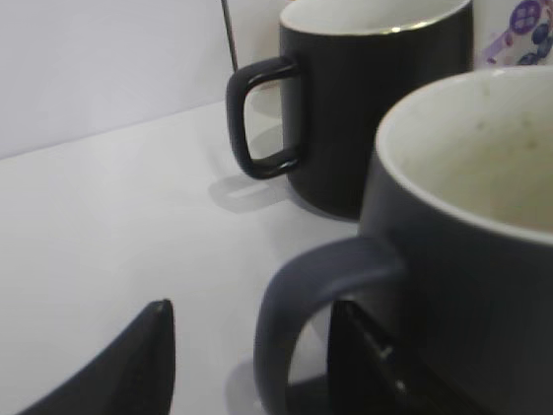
Seen from the camera, would moving leftward make the gripper's sideways miss of the white mug at x=512, y=14 worse?
yes
To place a cup beside the white mug at x=512, y=14 on the side away from the cup at x=361, y=44, should it go left or right of the white mug at x=512, y=14 in the image?
right
